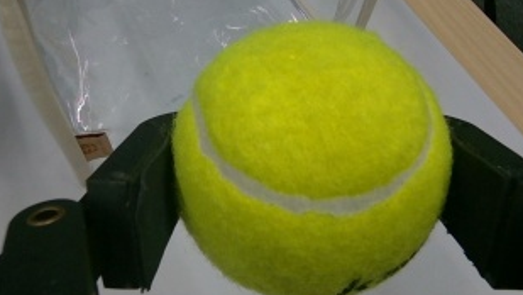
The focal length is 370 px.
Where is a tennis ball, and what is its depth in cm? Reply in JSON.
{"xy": [313, 153], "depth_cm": 6.7}
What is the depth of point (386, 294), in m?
0.256
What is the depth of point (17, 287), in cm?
4.9
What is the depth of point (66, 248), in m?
0.056
